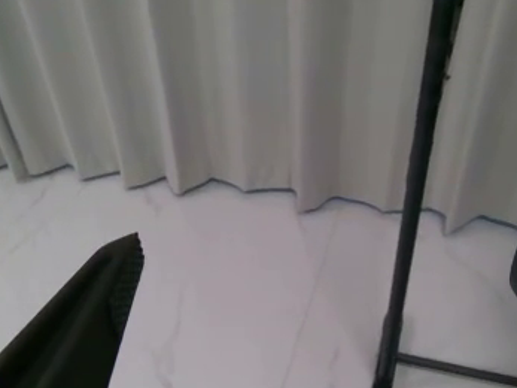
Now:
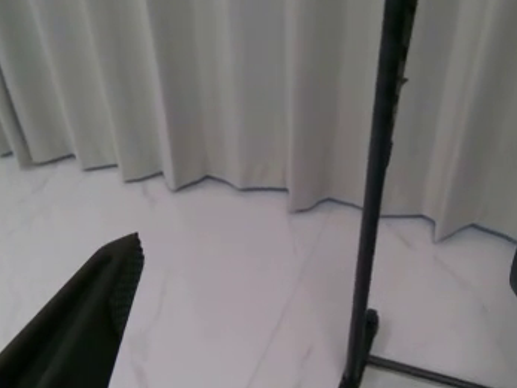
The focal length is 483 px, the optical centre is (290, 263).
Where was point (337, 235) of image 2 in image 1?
[349, 233]
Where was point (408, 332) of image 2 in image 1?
[431, 327]
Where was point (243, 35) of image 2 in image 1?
[246, 35]
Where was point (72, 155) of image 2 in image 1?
[68, 165]
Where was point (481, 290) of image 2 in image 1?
[498, 281]
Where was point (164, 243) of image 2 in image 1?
[172, 250]
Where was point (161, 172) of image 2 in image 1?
[164, 177]
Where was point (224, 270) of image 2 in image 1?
[239, 275]
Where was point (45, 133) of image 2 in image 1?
[40, 144]
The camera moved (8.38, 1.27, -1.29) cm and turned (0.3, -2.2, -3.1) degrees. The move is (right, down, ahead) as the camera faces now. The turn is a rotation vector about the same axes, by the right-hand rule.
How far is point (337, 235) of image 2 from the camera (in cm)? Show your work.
Same point in image 1: (349, 233)
Lens distortion: small
Corrected for the turn = (349, 233) rotated by (-0.3, 2.2, 3.1) degrees = (369, 239)
Parallax in x = 369 - 337 = 32 px
Pixels from centre = 369 - 290 = 79 px
Depth = (focal length · move right - pixels from centre · move ahead) / parallax = (483 · 8.38 - 79 · (-1.29)) / 32 = (4047.54 - (-101.91)) / 32 = 4149.45 / 32 = 129.7 cm
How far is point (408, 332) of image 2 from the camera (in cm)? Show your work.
Same point in image 1: (431, 327)
Lens distortion: small
Corrected for the turn = (431, 327) rotated by (-0.3, 2.2, 3.1) degrees = (448, 338)
Parallax in x = 448 - 408 = 40 px
Pixels from centre = 448 - 290 = 158 px
Depth = (focal length · move right - pixels from centre · move ahead) / parallax = (483 · 8.38 - 158 · (-1.29)) / 40 = (4047.54 - (-203.82)) / 40 = 4251.36 / 40 = 106.3 cm
